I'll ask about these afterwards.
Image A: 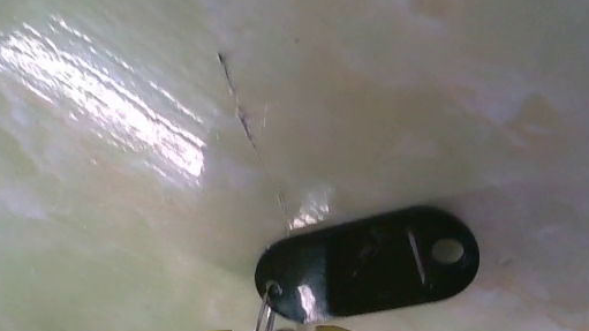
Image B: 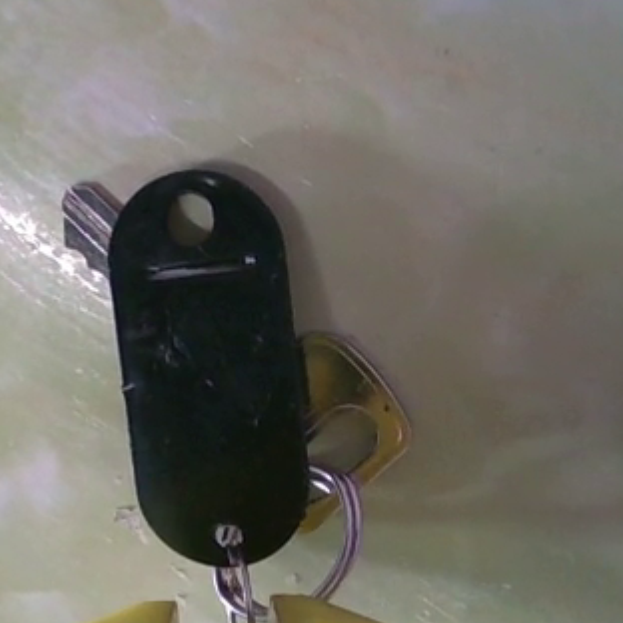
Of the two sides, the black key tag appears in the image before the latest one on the right.
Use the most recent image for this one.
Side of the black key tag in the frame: left.
